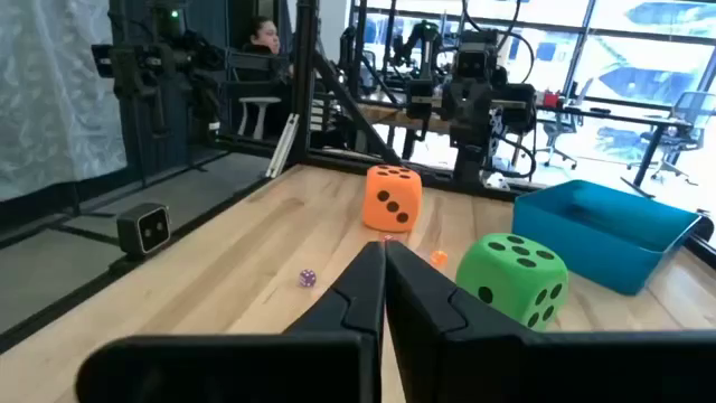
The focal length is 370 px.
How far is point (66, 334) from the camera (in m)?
0.294
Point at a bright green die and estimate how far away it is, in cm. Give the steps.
Pixel: (510, 270)
Edges: (470, 249), (562, 301)
Apparent size = √((562 - 470)² + (301 - 249)²) = 106 px
Actual size ≈ 9.8 cm
Depth = focal length · actual size / apparent size = 370 · 9.8 / 106 = 34.2 cm
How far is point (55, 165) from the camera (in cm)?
203.9
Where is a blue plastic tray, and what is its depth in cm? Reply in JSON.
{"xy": [624, 224], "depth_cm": 63.3}
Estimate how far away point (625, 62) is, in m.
4.029
